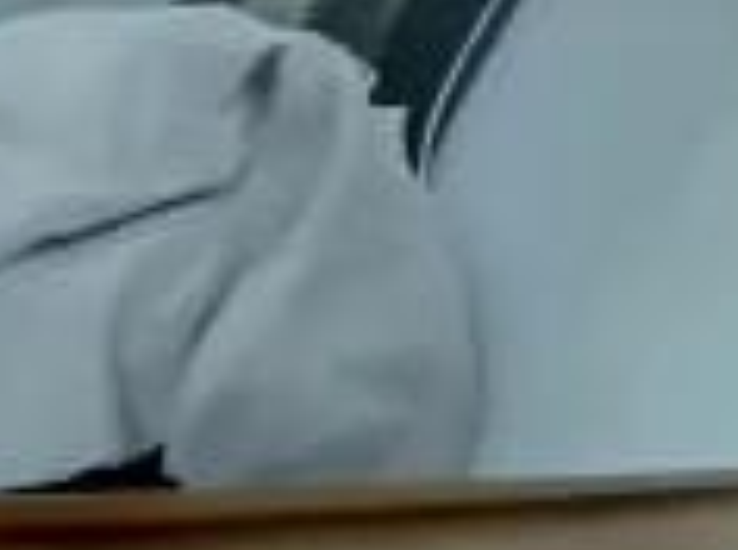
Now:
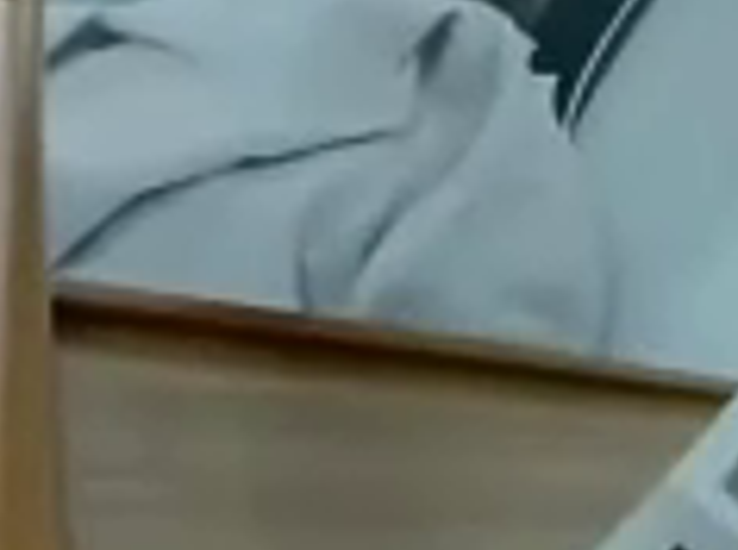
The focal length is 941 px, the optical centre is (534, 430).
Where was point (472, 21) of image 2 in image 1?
[301, 55]
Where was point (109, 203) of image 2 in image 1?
out of view
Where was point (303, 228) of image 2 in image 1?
[116, 317]
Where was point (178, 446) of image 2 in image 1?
out of view
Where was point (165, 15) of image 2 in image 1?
out of view
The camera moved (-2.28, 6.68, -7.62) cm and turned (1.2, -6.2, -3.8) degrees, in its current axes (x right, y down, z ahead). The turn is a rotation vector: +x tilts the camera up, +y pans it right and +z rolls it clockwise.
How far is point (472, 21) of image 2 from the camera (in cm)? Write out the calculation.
Same point in image 1: (301, 55)
Lens distortion: too large to triangulate
Depth ~ 64.7 cm
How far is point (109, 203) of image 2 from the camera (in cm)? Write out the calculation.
Same point in image 1: out of view, so can't triangulate
Depth ~ 56.2 cm
